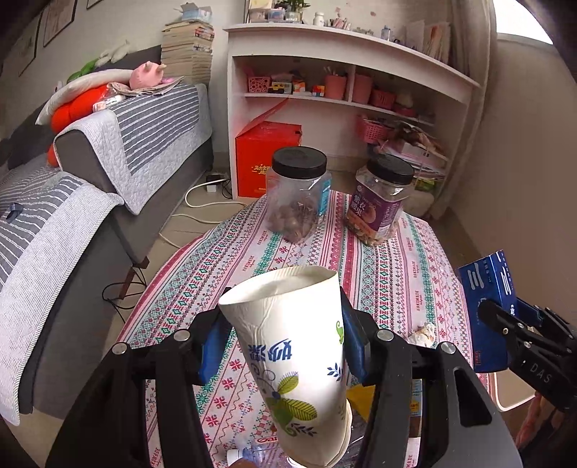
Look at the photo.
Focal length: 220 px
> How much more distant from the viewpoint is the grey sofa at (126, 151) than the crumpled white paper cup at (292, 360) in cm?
39.9
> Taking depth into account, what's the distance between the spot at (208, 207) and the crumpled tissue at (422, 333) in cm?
90.6
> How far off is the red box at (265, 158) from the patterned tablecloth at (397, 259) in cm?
67.9
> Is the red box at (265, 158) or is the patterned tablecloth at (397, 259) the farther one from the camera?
red box
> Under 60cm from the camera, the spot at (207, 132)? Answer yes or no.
No
